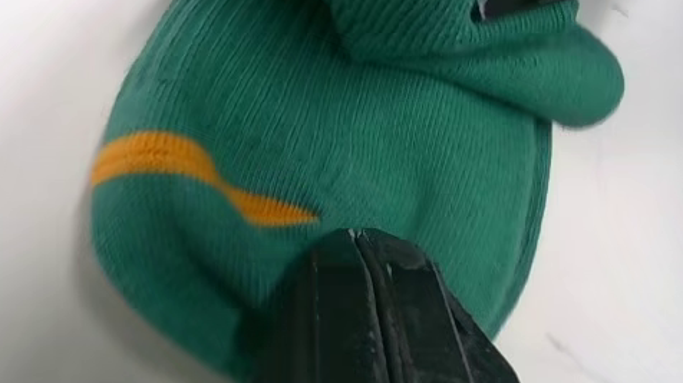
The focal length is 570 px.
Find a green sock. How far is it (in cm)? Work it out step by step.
Pixel: (317, 89)
Opposite edges: (153, 34), (545, 183)
Size in pixels = √((545 − 153)² + (183 − 34)²) = 419 px
Real size ≈ 8.3 cm
Depth = focal length × real size ÷ size in pixels = 570 × 8.3 ÷ 419 = 11.3 cm
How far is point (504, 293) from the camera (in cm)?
10.6
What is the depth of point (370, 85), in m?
0.108
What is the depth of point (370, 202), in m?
0.102
